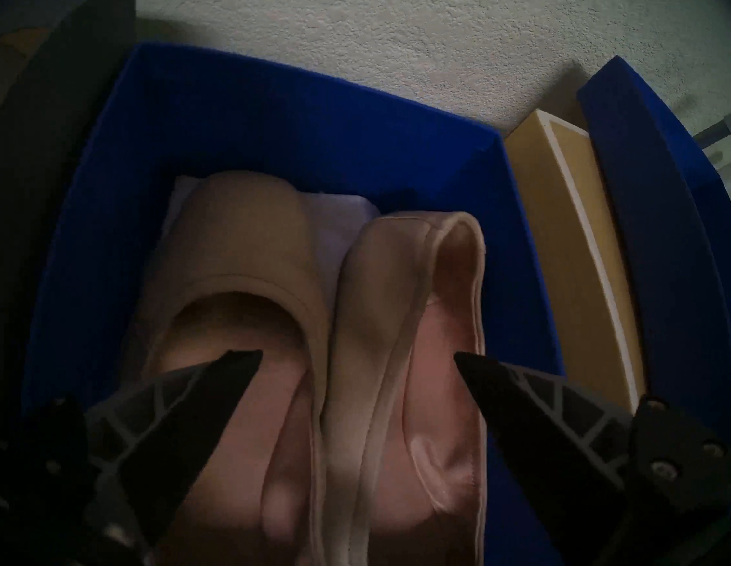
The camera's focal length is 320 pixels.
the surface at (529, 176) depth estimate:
15.2 cm
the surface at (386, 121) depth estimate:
14.2 cm
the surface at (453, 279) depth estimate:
14.9 cm
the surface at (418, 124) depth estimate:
14.5 cm
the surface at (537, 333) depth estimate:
13.0 cm
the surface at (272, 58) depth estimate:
17.9 cm
